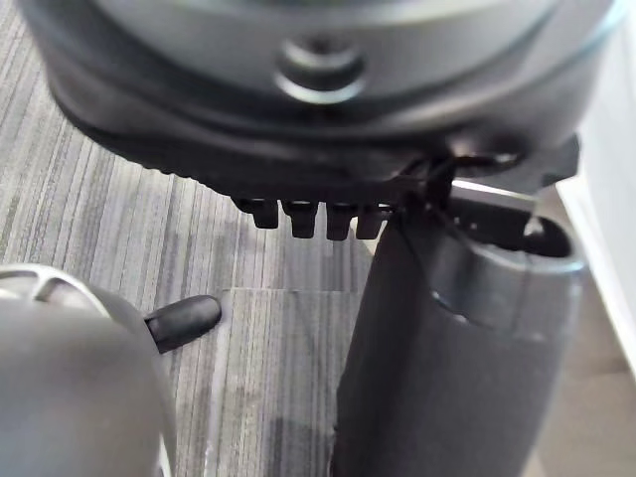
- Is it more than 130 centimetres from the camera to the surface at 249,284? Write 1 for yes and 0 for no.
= 0
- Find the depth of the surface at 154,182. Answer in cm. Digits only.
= 58.1
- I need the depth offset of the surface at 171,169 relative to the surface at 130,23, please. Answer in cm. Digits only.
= 2.2
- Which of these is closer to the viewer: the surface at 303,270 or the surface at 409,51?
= surface at 409,51
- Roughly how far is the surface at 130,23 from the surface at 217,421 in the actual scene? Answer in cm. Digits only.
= 62.7
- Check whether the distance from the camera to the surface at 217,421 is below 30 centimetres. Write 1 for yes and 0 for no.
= 0
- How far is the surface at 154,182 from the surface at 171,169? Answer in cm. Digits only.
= 61.7
